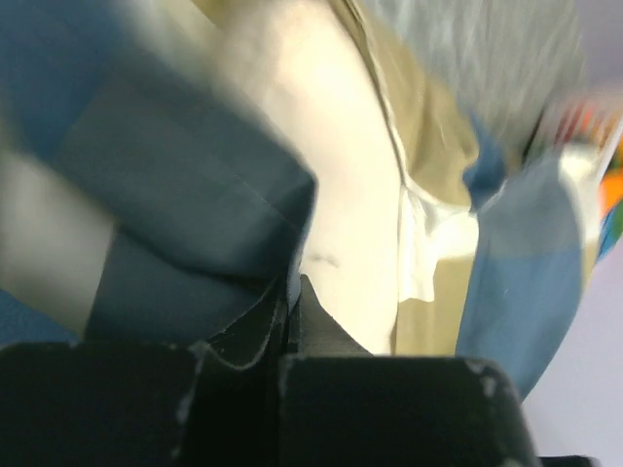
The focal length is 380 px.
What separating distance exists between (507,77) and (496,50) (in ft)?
0.166

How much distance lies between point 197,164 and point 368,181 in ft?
0.370

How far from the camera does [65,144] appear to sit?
0.138 meters

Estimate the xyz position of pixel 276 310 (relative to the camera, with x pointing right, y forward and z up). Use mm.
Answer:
(-9, 102, -20)

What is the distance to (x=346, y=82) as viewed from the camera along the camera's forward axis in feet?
0.708

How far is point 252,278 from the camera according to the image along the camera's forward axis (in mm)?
153

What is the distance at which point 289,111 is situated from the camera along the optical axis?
0.194 meters

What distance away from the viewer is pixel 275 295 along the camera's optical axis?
0.116 meters

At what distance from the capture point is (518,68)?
1.455ft

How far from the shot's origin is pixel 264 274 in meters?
0.154

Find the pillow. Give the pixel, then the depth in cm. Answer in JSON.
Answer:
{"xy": [341, 186], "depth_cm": 21.4}

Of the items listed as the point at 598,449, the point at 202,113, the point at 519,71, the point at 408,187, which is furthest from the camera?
the point at 598,449

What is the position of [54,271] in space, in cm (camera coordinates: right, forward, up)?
(-9.8, 14.5, -1.4)

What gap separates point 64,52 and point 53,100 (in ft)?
0.059

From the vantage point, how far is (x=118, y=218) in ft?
0.491

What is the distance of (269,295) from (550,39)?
55.3 centimetres

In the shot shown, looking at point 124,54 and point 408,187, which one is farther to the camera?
point 408,187

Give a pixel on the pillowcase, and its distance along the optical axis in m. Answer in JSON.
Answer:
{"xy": [186, 186], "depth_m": 0.150}

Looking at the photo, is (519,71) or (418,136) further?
(519,71)
